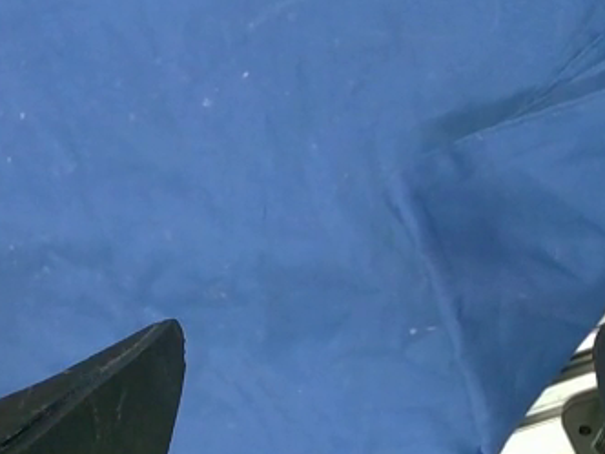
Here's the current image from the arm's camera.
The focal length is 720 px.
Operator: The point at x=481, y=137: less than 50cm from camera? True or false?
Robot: true
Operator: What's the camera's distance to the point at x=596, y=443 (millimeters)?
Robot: about 344mm
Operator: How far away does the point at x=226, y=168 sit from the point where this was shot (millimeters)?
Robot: about 386mm
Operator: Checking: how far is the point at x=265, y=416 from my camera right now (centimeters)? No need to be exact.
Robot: about 42cm
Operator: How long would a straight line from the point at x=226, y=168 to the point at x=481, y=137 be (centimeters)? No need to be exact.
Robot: about 14cm
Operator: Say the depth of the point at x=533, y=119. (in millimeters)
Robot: about 314mm
